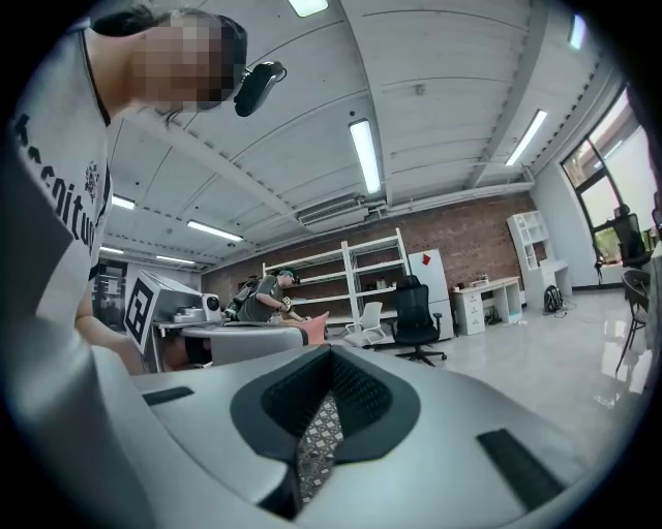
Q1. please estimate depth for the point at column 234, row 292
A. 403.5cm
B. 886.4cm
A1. A

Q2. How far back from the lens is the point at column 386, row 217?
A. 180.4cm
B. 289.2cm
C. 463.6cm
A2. B

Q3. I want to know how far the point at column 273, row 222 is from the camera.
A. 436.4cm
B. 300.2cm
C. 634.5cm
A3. B

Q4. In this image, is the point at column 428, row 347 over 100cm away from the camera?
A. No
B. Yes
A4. B

